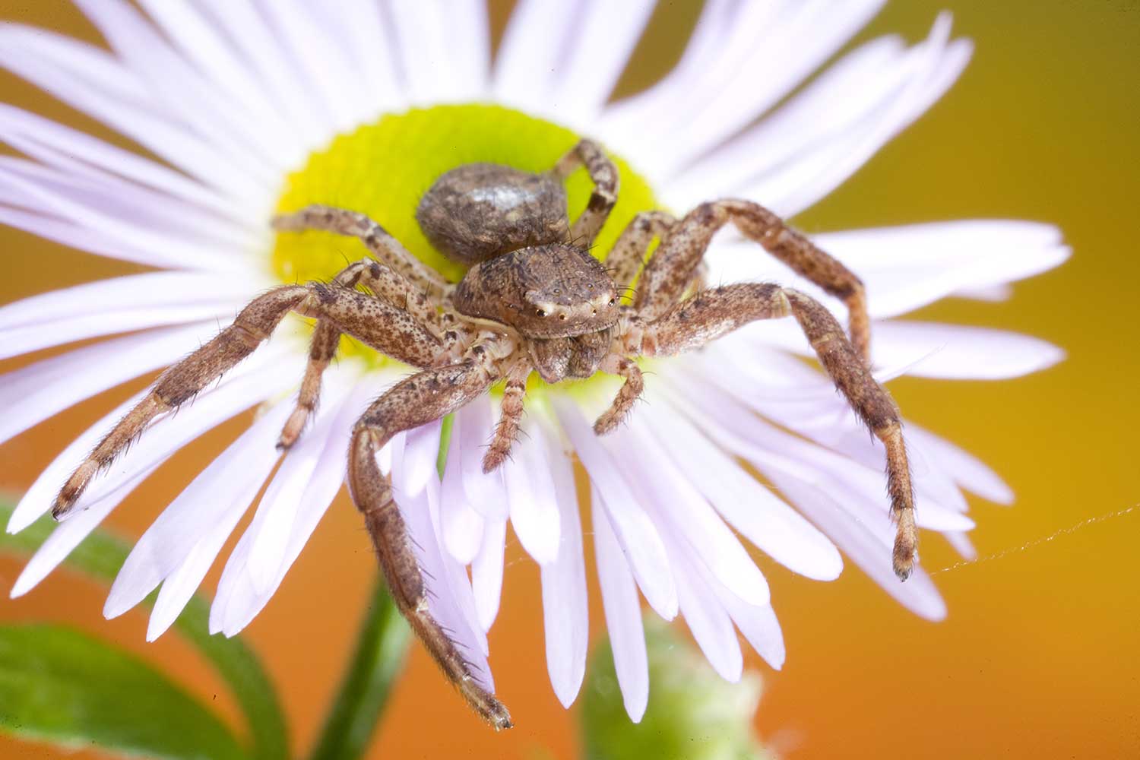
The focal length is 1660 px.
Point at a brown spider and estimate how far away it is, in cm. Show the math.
Pixel: (524, 332)
Edge pixels: (66, 482), (859, 291)
Size in the image = √((859 - 66)² + (482 - 291)²) = 816 px
True size ≈ 1.5 cm
Depth = focal length × true size / size in the image = 1660 × 1.5 / 816 = 3.1 cm
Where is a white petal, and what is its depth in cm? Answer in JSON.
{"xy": [909, 261], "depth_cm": 3.5}
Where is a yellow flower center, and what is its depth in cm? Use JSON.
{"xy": [408, 173], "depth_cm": 3.3}
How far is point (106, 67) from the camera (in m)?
0.033
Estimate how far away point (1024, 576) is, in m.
0.035
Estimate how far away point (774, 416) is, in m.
0.031
